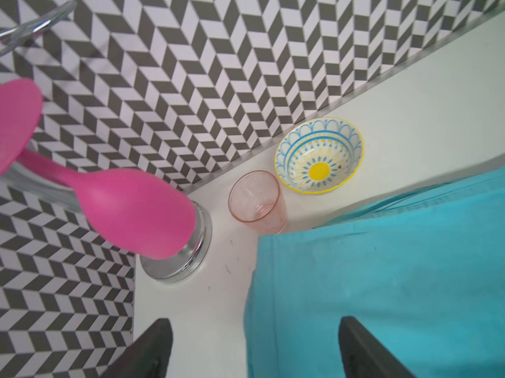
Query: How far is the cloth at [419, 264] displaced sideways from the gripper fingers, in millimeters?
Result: The sideways correction needed to align the end effector with the cloth is 207 millimeters to the right.
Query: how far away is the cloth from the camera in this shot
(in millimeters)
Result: Along the camera's viewing axis, the cloth is 242 millimeters out.
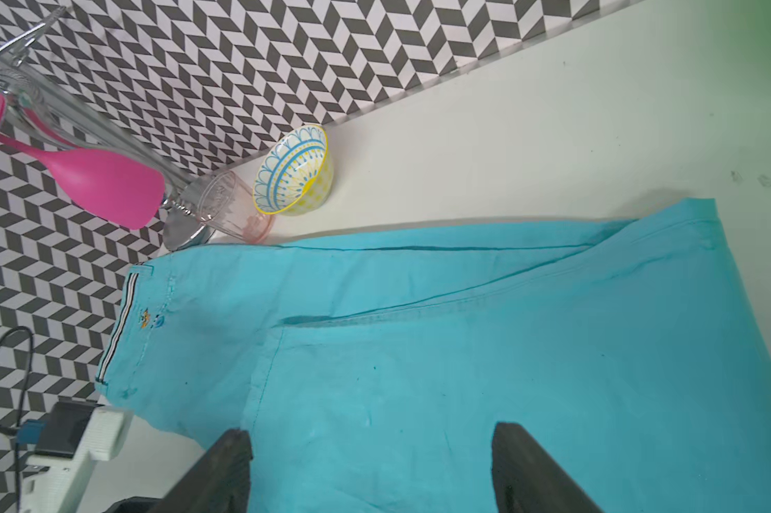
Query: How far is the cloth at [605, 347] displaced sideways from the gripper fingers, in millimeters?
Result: The sideways correction needed to align the end effector with the cloth at [605, 347] is 166 millimeters to the right.
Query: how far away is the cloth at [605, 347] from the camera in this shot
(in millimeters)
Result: Along the camera's viewing axis, the cloth at [605, 347] is 226 millimeters out.
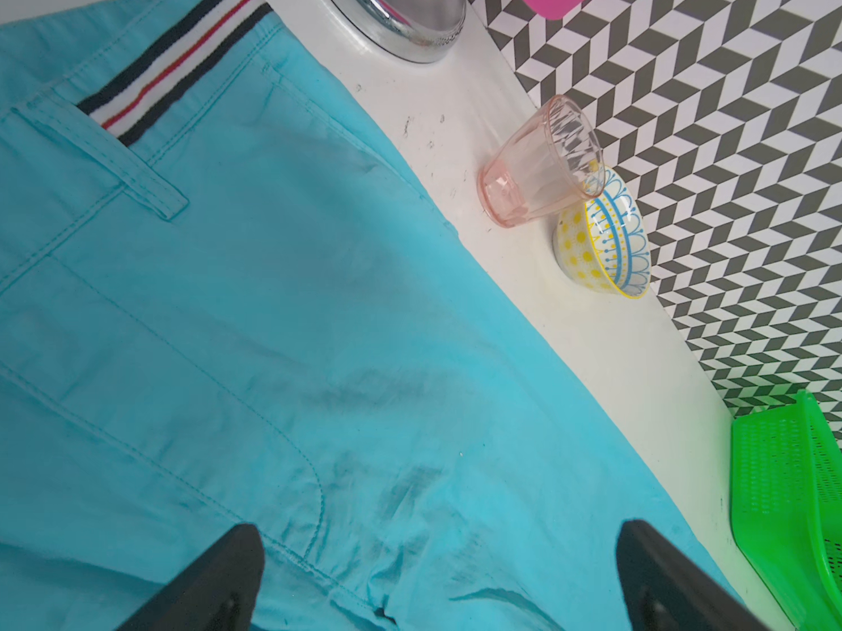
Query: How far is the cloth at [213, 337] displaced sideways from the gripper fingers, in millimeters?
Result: The sideways correction needed to align the end effector with the cloth is 95 millimeters to the left.
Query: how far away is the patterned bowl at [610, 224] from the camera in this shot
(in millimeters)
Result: Along the camera's viewing axis, the patterned bowl is 438 millimeters out.
